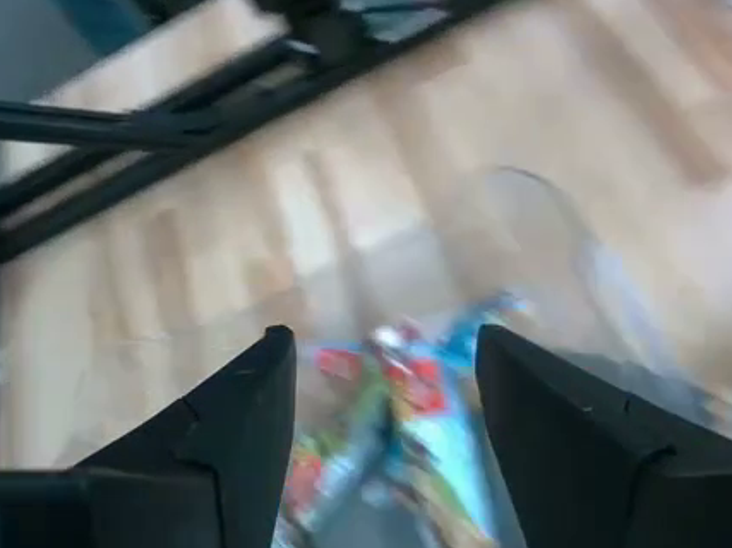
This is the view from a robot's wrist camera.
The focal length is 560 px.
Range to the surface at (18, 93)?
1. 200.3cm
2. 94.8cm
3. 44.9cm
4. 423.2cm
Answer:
1
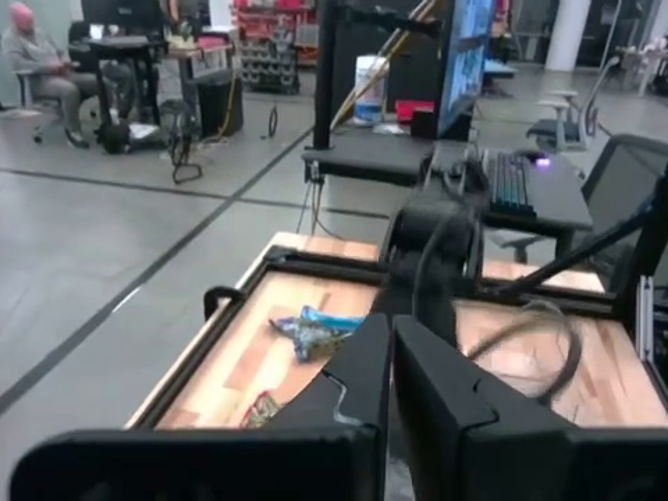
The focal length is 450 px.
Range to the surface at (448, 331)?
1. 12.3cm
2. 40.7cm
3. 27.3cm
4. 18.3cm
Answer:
3
